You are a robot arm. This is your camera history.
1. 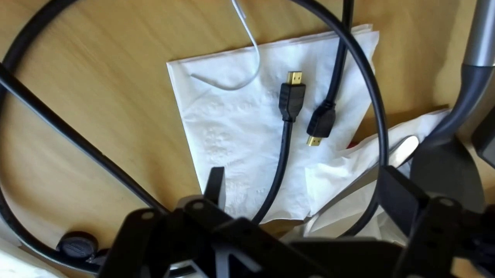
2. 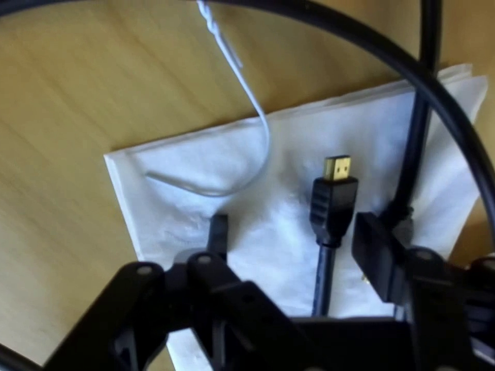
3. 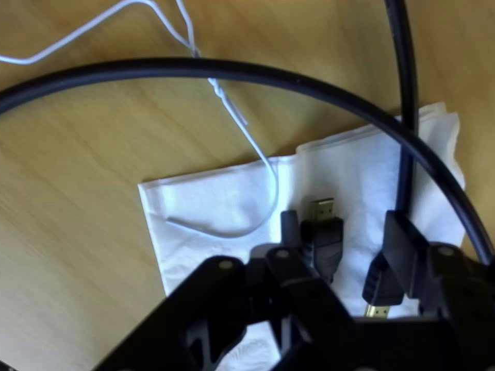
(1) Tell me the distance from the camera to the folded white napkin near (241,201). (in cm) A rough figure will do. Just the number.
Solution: 17
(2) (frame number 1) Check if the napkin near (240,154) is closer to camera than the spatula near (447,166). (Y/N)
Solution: Y
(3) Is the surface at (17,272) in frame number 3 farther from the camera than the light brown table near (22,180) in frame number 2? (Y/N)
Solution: Y
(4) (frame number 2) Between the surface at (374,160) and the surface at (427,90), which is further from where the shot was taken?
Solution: surface at (374,160)
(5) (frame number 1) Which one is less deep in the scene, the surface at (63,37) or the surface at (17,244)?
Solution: surface at (63,37)
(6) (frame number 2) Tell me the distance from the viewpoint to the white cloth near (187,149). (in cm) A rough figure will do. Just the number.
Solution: 15
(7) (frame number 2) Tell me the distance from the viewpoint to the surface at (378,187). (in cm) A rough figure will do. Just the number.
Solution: 17
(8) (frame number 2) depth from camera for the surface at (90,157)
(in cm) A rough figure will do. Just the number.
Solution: 14
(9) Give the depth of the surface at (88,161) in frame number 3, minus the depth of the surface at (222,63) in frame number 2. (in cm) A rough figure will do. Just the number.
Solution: 2
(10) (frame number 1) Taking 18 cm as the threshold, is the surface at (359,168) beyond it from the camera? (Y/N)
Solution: Y
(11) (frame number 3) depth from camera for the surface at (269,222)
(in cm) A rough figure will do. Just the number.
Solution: 18
